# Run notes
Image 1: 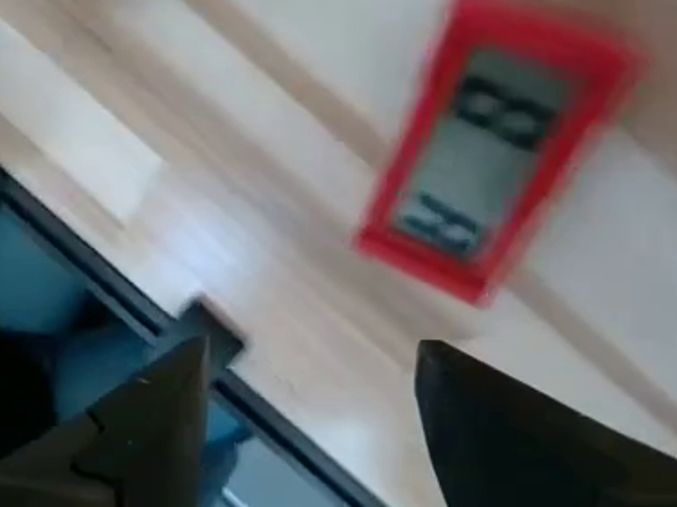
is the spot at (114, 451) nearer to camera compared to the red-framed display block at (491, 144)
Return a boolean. true
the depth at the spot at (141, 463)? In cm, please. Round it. ~6 cm
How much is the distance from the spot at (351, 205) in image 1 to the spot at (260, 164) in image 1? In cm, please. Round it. ~3 cm
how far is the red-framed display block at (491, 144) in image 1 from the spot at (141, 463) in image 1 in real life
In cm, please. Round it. ~9 cm
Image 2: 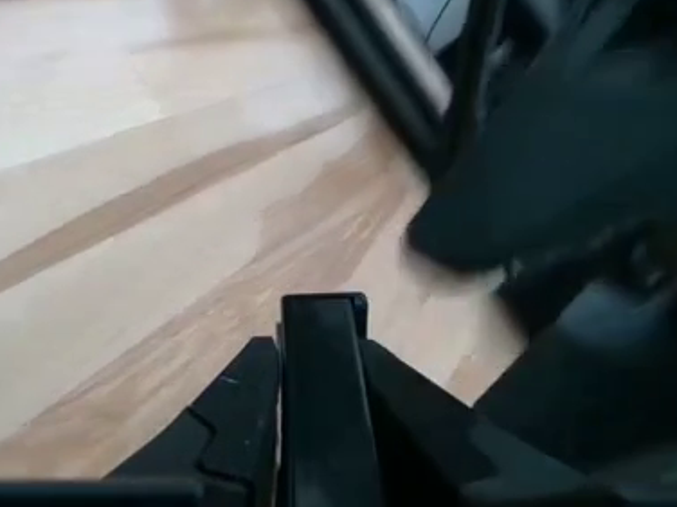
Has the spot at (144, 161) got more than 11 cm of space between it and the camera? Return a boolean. true
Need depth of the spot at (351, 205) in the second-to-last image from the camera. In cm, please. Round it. ~16 cm
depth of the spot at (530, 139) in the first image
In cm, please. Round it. ~12 cm
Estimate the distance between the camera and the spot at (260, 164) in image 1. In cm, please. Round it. ~16 cm
